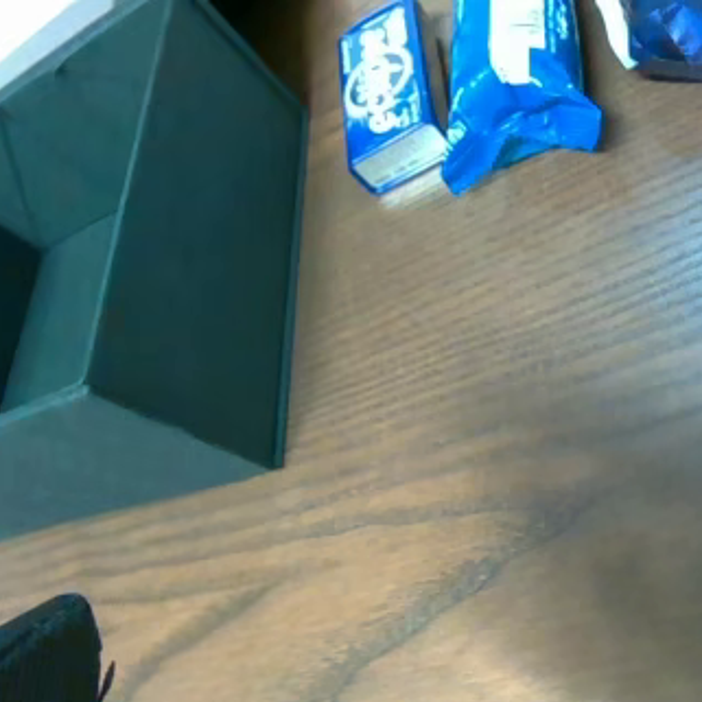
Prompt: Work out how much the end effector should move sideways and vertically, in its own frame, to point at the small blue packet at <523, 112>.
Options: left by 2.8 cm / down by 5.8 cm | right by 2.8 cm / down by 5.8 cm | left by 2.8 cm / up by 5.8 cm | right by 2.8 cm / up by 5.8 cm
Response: right by 2.8 cm / up by 5.8 cm

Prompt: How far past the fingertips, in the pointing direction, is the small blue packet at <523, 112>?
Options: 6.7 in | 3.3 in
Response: 6.7 in

